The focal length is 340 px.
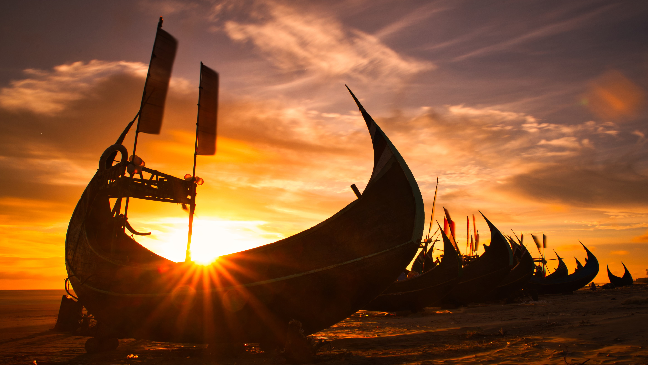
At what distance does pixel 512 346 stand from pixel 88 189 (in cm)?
1599

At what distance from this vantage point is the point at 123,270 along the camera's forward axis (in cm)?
1090

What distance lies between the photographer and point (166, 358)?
8.97m

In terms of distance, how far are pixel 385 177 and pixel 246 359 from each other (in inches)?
233

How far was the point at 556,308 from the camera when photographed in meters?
18.3

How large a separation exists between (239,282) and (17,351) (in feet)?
28.4

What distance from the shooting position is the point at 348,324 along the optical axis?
57.7ft

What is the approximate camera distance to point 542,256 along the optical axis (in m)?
56.3

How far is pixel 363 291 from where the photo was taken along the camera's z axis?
8.98 m

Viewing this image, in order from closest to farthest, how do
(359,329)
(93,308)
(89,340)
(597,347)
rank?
(597,347) → (89,340) → (93,308) → (359,329)

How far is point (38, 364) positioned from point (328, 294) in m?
7.51

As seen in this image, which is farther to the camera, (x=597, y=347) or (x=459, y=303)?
(x=459, y=303)

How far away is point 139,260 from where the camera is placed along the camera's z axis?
1345cm

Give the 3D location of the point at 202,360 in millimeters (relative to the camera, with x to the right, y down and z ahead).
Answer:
(-3080, 4506, 8587)

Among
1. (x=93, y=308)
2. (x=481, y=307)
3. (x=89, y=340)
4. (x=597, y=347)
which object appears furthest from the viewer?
(x=481, y=307)

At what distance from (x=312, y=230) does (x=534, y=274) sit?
48885mm

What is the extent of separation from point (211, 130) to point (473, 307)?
21254mm

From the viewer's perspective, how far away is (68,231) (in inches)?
586

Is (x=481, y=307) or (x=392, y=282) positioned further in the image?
(x=481, y=307)

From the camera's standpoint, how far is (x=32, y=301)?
5375cm

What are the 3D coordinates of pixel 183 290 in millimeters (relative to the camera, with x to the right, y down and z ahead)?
(-3881, 2977, 9369)

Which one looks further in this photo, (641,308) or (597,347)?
(641,308)

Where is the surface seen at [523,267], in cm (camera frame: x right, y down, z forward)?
(1748, 743, 2966)
